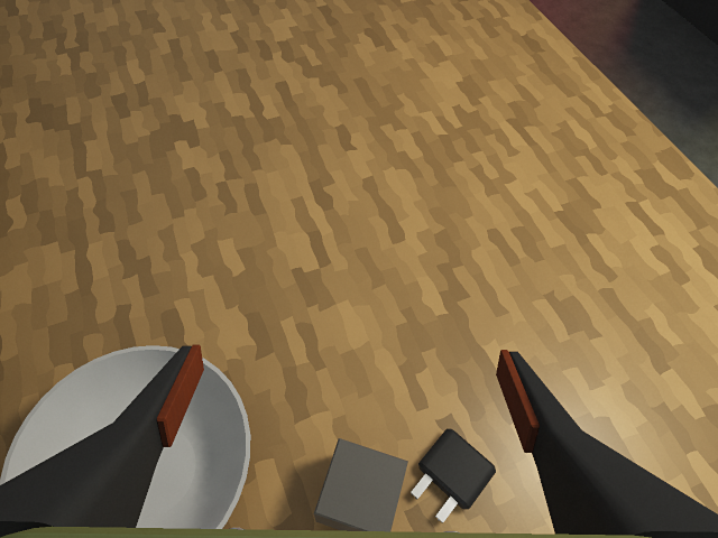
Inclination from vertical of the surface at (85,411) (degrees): 37
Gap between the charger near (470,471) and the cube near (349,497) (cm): 0.9
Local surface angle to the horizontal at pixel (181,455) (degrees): 0
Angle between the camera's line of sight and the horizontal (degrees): 58
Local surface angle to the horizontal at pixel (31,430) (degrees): 71
